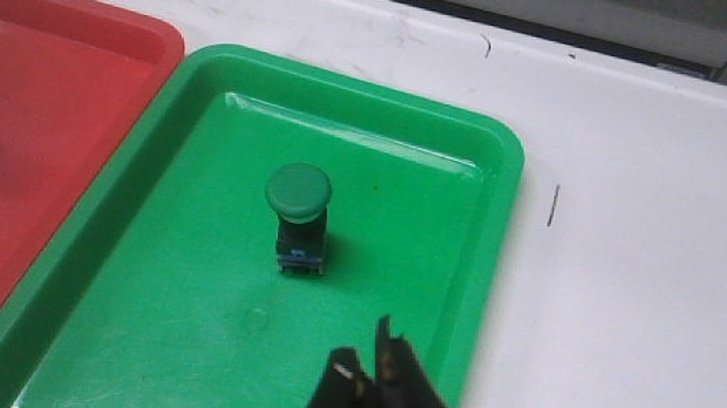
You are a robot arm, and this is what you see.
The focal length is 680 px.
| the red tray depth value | 52 cm |
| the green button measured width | 4 cm |
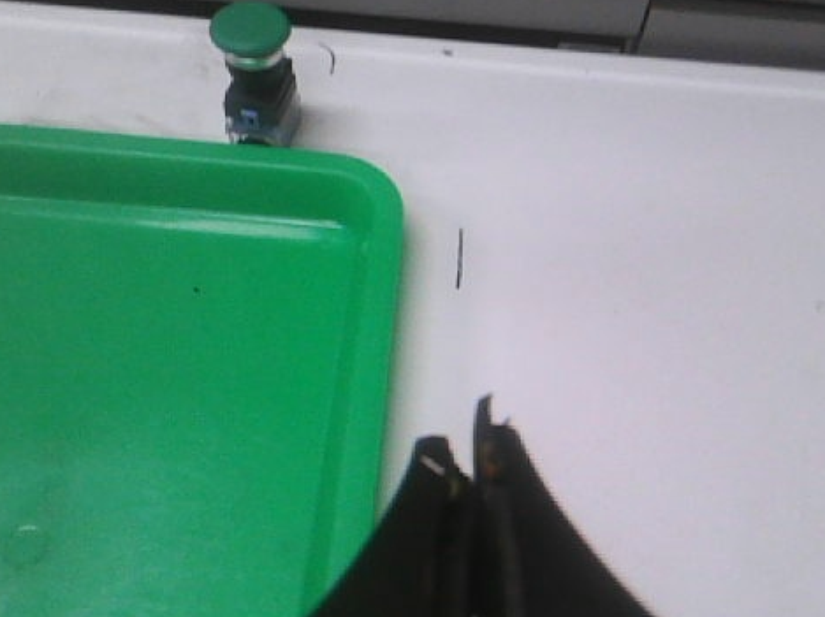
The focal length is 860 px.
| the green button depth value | 41 cm |
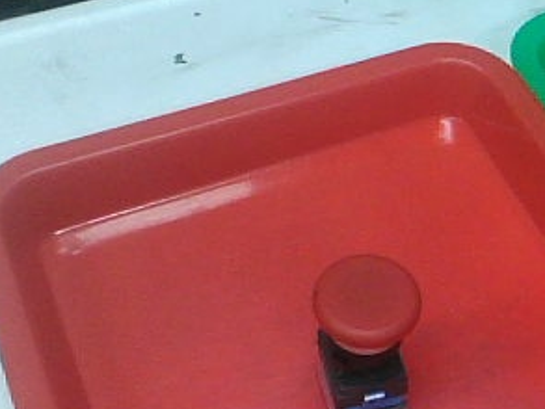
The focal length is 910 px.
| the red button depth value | 32 cm |
